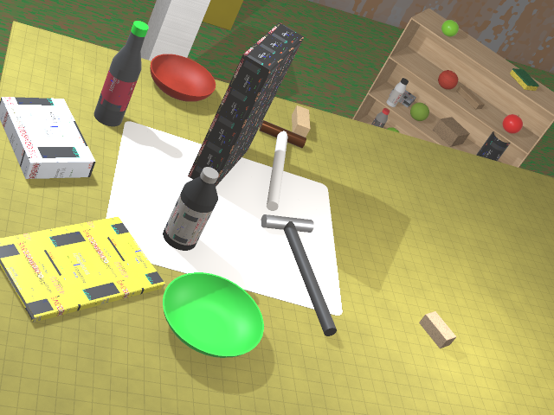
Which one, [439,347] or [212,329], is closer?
[212,329]

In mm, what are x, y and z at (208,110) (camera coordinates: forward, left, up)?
(1953, 159, 225)

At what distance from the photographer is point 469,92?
3339 millimetres

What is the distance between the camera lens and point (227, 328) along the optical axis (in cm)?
146.3

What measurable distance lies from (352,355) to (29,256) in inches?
23.54

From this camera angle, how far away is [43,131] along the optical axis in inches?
62.66

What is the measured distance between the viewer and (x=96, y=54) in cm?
193.5

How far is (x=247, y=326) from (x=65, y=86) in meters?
0.690

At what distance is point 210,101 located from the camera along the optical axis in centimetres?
198.4

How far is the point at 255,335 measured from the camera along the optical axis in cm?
144.3

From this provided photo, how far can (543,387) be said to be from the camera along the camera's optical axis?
1.706 meters

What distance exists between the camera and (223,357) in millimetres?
1372

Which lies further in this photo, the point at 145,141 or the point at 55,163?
the point at 145,141

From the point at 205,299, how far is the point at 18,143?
0.453m

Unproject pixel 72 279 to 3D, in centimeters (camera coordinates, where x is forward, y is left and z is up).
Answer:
(139.0, 33.6, -11.9)

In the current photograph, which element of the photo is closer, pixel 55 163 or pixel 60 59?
pixel 55 163

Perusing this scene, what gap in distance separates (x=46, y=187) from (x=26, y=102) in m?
0.199
